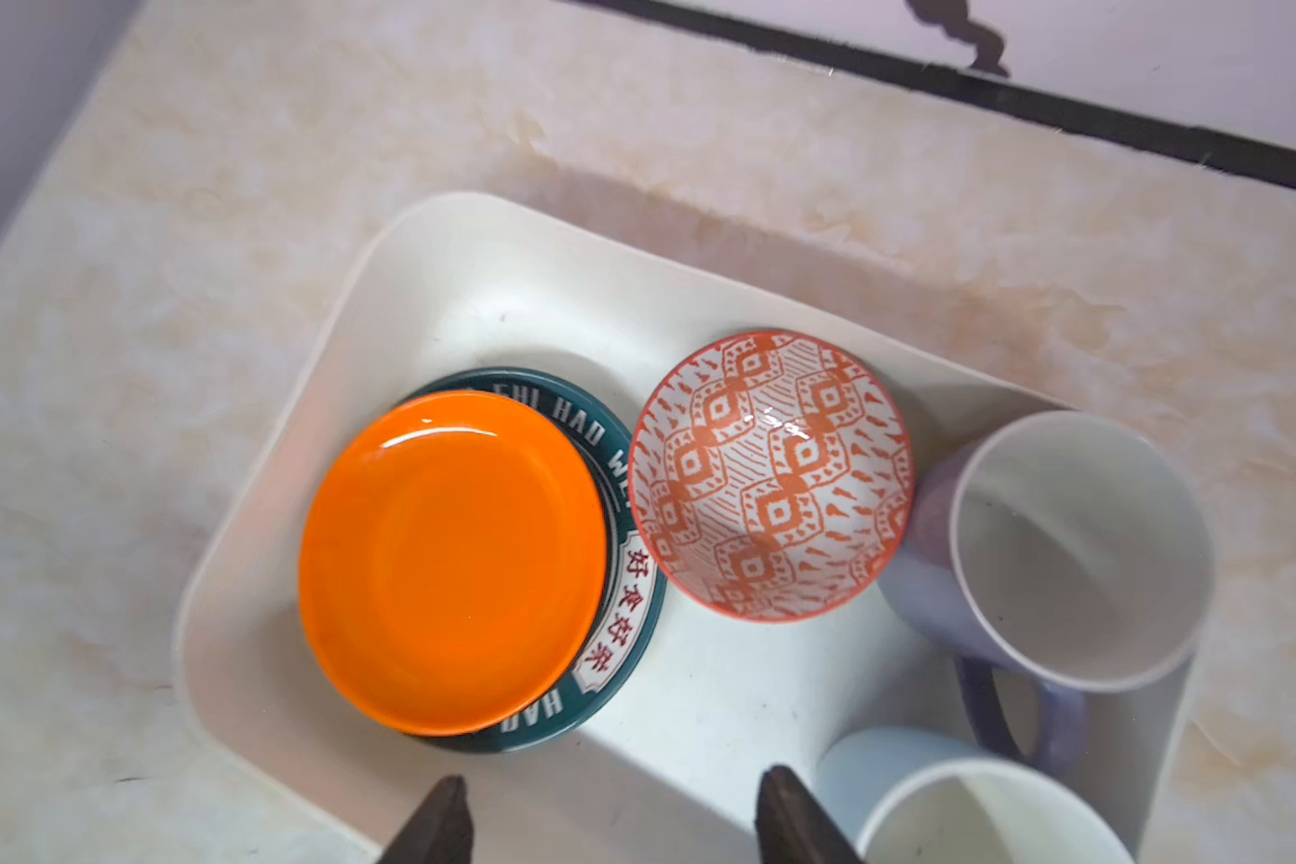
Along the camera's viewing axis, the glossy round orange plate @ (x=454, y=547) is 11.0 inches out.
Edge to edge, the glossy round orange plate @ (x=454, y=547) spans 6.0 inches.
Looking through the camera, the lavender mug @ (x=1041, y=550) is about 10.4 inches away.
